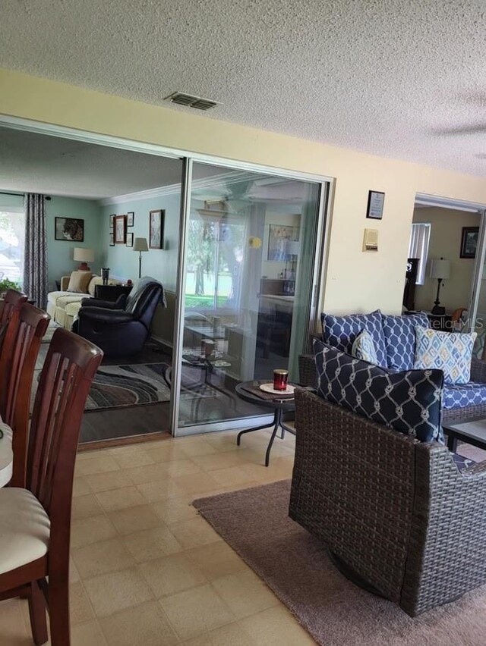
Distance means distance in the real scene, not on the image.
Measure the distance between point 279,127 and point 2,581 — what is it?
3.08 metres

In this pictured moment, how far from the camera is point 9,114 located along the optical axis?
8.67 ft

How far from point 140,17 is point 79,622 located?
7.56 ft

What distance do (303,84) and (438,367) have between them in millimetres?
2402

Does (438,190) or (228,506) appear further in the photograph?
(438,190)

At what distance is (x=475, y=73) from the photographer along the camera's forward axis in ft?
7.29

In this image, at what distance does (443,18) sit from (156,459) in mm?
2747

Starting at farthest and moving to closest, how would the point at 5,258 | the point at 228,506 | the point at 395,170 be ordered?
the point at 5,258 > the point at 395,170 > the point at 228,506

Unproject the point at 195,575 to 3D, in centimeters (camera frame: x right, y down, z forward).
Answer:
(-20, 107, 202)

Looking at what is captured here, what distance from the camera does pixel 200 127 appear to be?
3.22 meters

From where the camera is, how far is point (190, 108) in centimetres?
305

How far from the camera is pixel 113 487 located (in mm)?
2709

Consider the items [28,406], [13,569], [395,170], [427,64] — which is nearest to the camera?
[13,569]

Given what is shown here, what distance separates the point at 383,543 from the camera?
1.81m

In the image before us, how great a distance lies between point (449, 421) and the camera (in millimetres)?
2912

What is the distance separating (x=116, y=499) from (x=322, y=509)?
3.73 ft

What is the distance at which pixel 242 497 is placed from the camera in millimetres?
2672

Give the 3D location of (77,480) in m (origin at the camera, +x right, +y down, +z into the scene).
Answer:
(-0.95, 0.90, 2.75)

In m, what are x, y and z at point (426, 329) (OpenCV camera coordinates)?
(1.51, 0.05, 3.97)

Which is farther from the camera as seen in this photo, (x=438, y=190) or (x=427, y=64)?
(x=438, y=190)

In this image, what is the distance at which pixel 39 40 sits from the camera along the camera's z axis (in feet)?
7.17

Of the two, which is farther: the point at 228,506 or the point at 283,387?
the point at 283,387

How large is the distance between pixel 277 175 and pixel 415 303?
3.84 m
